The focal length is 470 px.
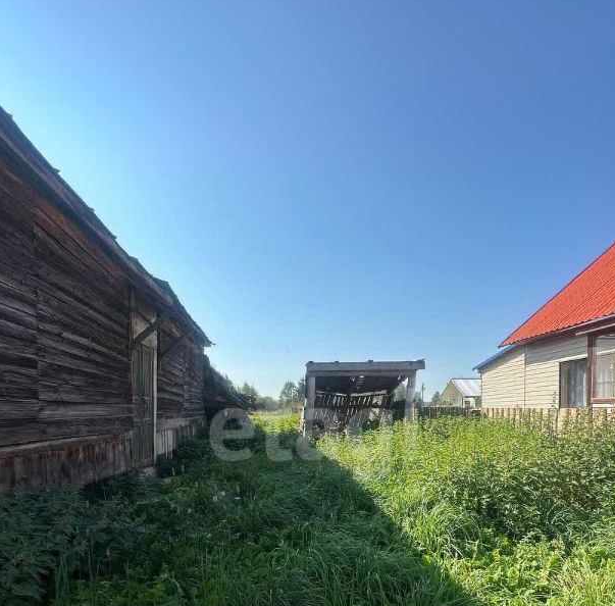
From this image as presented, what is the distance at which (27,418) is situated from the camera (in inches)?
173

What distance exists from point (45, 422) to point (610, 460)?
6546mm

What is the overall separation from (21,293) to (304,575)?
3.51 m

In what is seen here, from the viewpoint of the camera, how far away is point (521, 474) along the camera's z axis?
5.47m

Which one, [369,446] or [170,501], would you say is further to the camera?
[369,446]

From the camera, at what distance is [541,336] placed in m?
12.3

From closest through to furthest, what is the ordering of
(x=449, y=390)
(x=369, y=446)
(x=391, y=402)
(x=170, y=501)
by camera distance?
(x=170, y=501) → (x=369, y=446) → (x=391, y=402) → (x=449, y=390)

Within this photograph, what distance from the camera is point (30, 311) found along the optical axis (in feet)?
14.9

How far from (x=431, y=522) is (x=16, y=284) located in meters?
4.61

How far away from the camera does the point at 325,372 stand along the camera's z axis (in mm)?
11907

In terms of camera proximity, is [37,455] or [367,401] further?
[367,401]

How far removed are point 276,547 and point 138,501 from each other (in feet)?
6.80

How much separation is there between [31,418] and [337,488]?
158 inches

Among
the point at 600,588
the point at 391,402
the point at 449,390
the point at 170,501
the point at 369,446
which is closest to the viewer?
the point at 600,588

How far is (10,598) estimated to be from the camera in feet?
8.83

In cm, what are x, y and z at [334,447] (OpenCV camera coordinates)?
(59, 318, 1037)

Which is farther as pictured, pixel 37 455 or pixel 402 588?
pixel 37 455

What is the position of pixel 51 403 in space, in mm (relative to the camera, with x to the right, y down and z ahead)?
(-2597, 1025, 4860)

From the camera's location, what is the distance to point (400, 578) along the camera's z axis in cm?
381

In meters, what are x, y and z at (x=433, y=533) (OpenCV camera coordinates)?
(1.26, 2.30, 4.69)

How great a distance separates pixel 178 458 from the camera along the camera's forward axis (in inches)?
418

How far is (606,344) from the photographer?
10.7 meters

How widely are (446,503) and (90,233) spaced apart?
17.1ft
